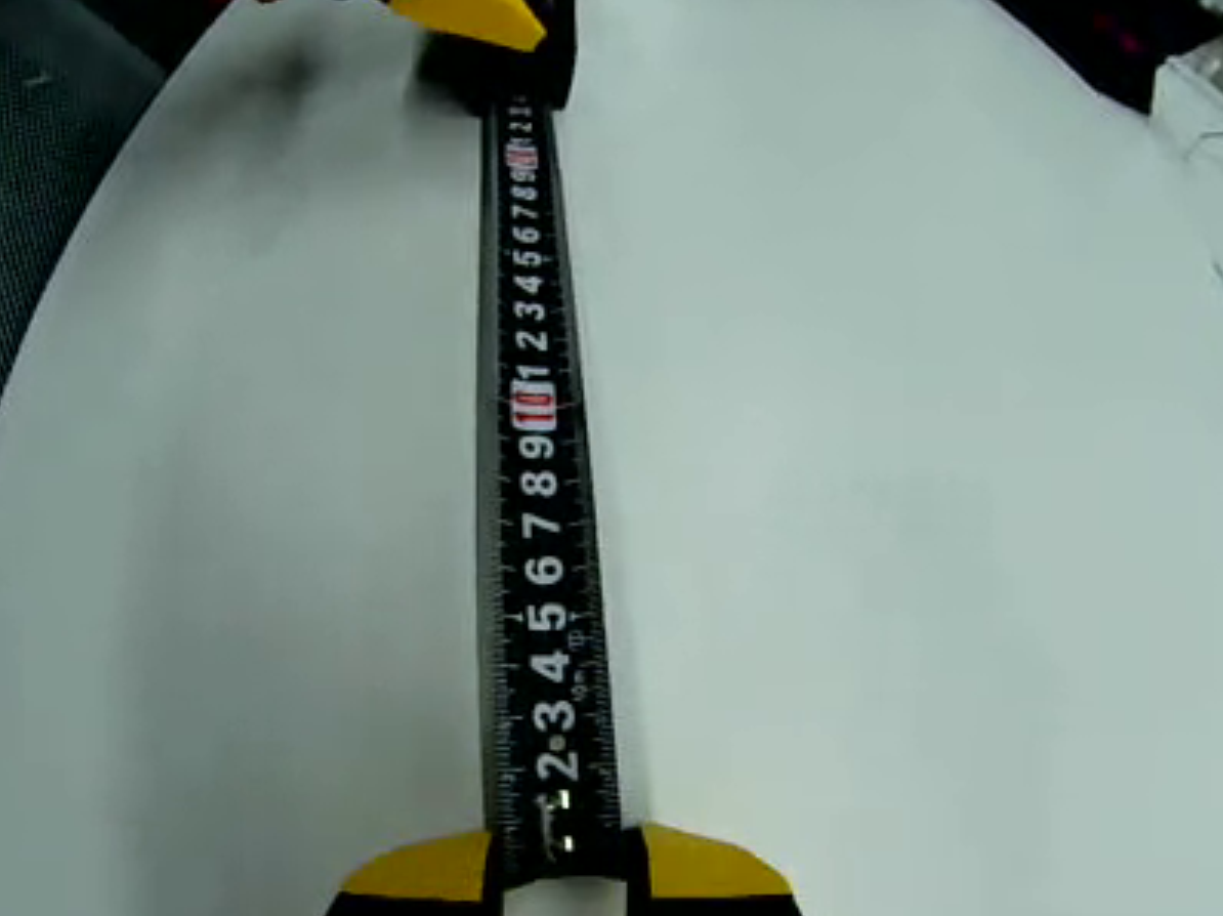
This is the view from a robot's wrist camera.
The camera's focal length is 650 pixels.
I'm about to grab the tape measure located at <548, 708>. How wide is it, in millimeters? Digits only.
22
